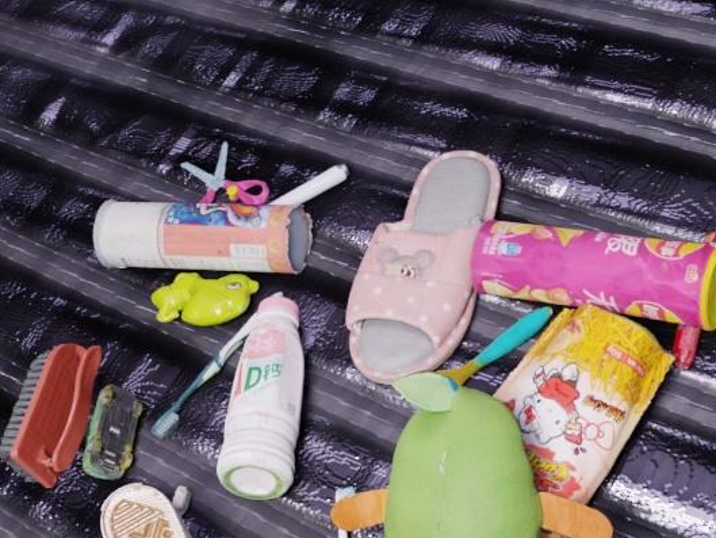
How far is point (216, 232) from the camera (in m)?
1.221
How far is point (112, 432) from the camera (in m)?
1.151
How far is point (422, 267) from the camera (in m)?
1.139
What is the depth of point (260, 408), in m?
1.095
